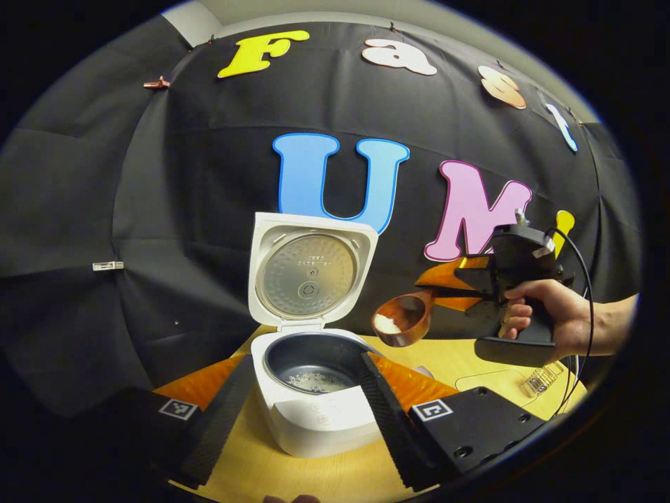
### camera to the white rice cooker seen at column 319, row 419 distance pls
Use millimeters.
169

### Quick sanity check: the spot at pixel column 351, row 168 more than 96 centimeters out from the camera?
No

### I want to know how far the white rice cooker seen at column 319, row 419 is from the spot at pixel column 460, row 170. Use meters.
0.640

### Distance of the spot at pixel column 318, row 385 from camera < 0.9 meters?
Yes

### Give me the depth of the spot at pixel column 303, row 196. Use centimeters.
52.7

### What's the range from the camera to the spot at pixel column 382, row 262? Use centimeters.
58.5

